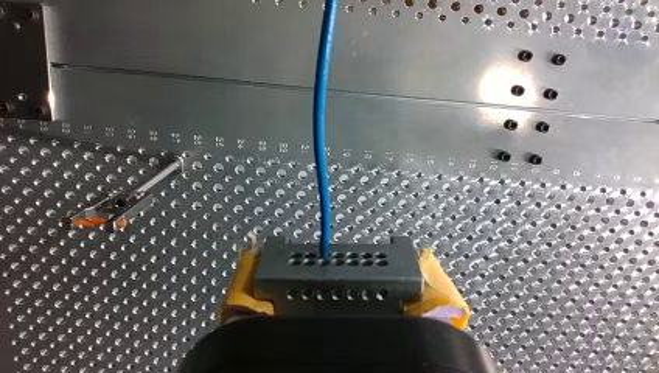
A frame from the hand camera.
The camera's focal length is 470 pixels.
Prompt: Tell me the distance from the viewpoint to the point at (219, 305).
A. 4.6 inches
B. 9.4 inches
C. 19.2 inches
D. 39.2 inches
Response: C.

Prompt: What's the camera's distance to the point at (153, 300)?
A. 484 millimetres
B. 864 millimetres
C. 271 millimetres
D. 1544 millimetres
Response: A.

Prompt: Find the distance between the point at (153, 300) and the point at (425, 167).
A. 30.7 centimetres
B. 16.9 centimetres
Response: A.

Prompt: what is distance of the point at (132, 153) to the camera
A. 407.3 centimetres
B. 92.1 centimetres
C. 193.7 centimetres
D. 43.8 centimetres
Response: D.

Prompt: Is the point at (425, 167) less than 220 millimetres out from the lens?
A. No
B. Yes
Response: A.

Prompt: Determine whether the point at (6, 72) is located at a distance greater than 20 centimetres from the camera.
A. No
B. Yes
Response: B.

